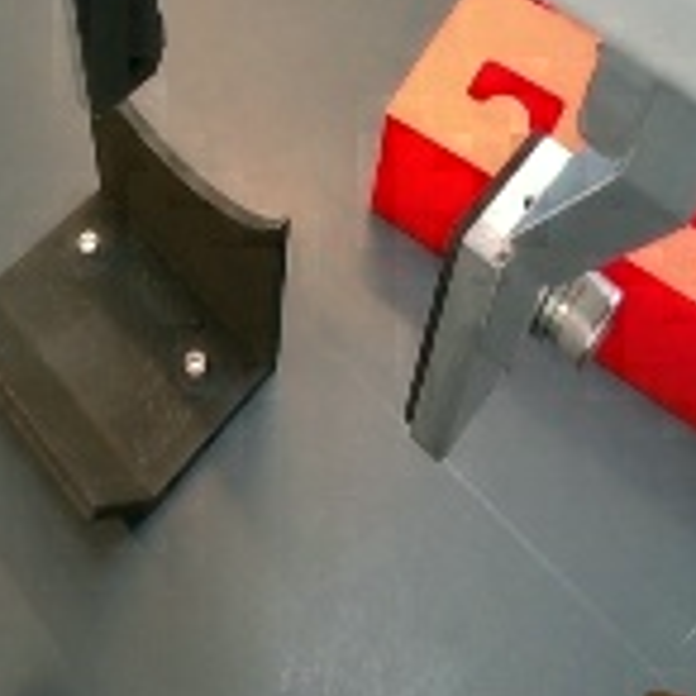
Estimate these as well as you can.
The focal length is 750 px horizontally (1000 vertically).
depth reading for the surface at <11, 293> = 33.3 centimeters.
sensor-to-surface at <421, 250> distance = 38.7 centimeters.
camera-to-surface at <436, 541> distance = 31.6 centimeters.
the surface at <660, 588> depth from viewpoint = 32.2 centimeters.
the surface at <159, 83> farther than the surface at <498, 259> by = 30.7 centimeters.
distance camera to the surface at <321, 202> = 39.3 centimeters.
d(the surface at <498, 259>, the surface at <321, 202>) = 28.7 centimeters.
est. distance the surface at <421, 250> to the surface at <436, 541> = 12.0 centimeters.
